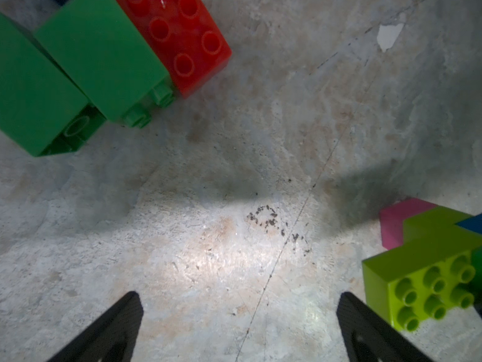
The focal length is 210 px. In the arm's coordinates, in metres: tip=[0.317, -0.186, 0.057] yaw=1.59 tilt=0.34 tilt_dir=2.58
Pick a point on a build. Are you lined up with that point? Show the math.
Build: pixel (421, 280)
Where the gripper would land: (225, 245)
Gap right in the image ≈ 0.093 m
Gap up in the image ≈ 0.001 m
Image right, in the arm's axes = (cos(yaw), sin(yaw)) = (cos(1.59), sin(1.59)) = (-0.019, 1.000)
Image up, in the arm's axes = (-sin(yaw), cos(yaw)) = (-1.000, -0.019)
Move = gap right × image right + gap up × image up = 0.093 × (-0.019, 1.000) + 0.001 × (-1.000, -0.019) = (-0.003, 0.093) m
Target = tip + move = (0.317, -0.186) + (-0.003, 0.093) = (0.314, -0.093) m
Distance to move = √((-0.003)² + 0.093²) = 0.093 m
Lined up (within 0.02 m)? 0.093 ≥ 0.02, so no
